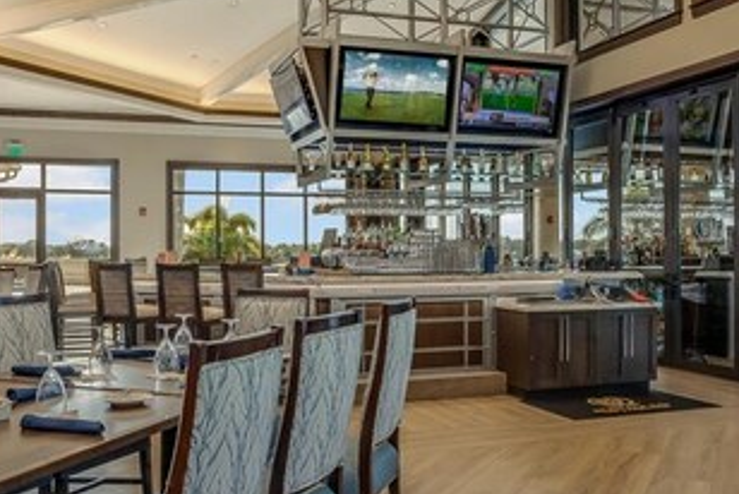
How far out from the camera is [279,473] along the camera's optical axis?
2.63 m

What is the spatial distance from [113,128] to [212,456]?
14.4m

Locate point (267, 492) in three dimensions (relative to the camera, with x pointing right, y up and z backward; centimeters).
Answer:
(-31, -76, -268)

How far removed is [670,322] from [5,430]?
727cm

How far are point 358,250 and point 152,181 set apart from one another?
27.9 ft

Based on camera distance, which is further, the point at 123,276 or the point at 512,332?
the point at 123,276

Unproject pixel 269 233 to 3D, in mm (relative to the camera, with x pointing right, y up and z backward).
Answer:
(-1957, 276, -16950)

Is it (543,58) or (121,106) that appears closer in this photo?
(543,58)

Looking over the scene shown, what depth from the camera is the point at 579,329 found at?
22.7 ft

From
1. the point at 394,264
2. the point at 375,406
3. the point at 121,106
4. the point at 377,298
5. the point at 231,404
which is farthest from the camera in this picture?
the point at 121,106

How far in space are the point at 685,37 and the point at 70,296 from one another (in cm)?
1079

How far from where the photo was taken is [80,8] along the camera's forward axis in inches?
366

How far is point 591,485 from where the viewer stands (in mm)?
4513

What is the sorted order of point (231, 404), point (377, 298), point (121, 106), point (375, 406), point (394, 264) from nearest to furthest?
1. point (231, 404)
2. point (375, 406)
3. point (377, 298)
4. point (394, 264)
5. point (121, 106)

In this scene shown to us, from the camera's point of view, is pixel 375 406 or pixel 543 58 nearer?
pixel 375 406

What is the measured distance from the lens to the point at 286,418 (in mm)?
2621

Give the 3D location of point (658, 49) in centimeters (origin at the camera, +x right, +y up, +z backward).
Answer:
(283, 194, -818)

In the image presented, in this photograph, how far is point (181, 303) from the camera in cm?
814

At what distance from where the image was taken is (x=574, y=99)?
9515 millimetres

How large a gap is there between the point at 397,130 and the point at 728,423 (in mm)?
3756

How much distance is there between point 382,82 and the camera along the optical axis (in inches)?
303

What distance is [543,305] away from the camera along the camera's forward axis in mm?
6982

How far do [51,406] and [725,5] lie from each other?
669 centimetres
